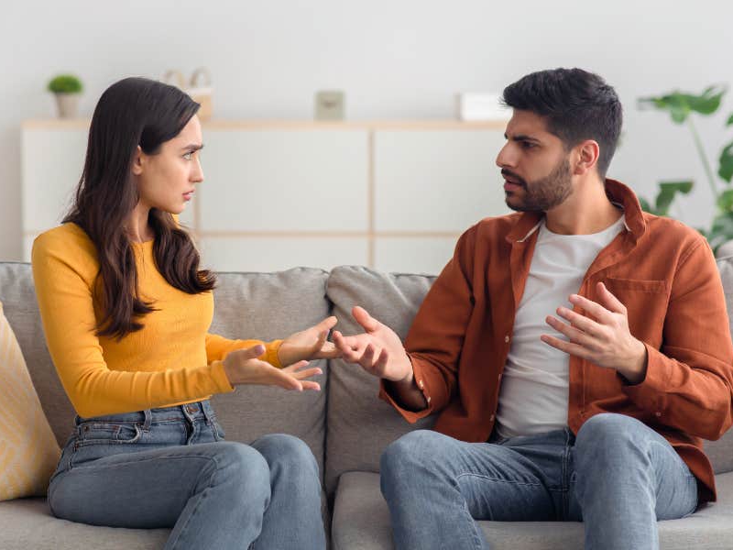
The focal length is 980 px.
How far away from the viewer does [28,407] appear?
1.96m

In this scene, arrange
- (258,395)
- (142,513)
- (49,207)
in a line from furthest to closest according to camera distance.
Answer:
(49,207), (258,395), (142,513)

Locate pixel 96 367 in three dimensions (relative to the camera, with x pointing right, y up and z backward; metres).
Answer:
(-0.48, -0.16, -1.75)

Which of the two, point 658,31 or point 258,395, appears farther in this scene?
point 658,31

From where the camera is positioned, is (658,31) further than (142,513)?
Yes

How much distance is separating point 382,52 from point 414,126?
1.84 ft

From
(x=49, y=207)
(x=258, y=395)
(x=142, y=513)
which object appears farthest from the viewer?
(x=49, y=207)

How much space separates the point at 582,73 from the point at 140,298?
1.08 meters

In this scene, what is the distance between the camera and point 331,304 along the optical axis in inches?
89.3

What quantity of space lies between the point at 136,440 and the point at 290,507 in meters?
0.32

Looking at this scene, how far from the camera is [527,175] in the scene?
2151 mm

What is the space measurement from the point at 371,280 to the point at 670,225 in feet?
2.19

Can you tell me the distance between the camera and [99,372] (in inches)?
68.2

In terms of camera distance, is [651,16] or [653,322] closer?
[653,322]

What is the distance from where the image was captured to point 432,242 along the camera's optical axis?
4754 mm

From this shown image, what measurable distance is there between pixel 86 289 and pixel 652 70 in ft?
13.0

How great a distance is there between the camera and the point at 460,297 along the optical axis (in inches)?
84.3

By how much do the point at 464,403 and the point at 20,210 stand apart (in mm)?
3655

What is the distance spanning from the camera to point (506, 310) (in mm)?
2096

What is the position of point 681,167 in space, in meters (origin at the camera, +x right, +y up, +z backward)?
(1.64, 0.56, -5.08)

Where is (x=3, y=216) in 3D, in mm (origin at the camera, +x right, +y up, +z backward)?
(-1888, 302, -5069)

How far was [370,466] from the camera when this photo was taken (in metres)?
2.14

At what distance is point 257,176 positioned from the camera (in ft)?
15.5
